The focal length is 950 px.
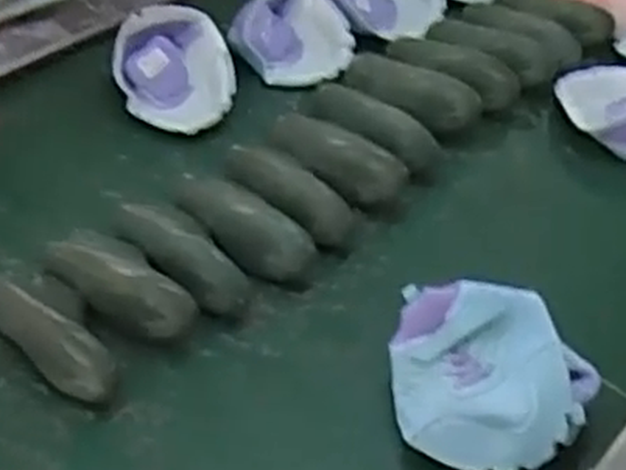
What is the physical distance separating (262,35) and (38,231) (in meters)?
0.42

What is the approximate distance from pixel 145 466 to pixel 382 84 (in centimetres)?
57.2

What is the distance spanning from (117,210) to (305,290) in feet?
0.66

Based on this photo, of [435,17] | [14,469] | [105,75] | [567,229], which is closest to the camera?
[14,469]

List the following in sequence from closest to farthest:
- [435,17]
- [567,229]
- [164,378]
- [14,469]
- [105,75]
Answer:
[14,469]
[164,378]
[567,229]
[105,75]
[435,17]

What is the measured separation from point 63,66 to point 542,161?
570 mm

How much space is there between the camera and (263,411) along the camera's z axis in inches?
31.87

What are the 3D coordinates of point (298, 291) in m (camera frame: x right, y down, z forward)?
(-0.015, 0.056, 0.935)

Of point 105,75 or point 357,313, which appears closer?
point 357,313

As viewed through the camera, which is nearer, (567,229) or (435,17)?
(567,229)

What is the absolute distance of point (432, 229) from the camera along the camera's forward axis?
99.2cm

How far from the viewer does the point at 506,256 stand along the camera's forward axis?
0.96 metres

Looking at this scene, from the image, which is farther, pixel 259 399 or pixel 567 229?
pixel 567 229

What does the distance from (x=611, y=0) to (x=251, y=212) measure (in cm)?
65.0

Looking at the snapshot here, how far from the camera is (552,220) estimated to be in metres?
1.01

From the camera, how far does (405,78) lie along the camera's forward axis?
1121 millimetres

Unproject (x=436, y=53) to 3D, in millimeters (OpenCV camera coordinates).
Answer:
(150, -221, 1173)

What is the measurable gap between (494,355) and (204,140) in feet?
1.45

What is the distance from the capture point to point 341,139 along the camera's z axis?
3.303ft

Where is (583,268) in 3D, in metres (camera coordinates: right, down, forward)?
(0.269, 0.034, 0.958)

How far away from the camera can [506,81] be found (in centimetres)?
113.8

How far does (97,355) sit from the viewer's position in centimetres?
77.9

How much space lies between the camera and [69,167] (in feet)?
3.32
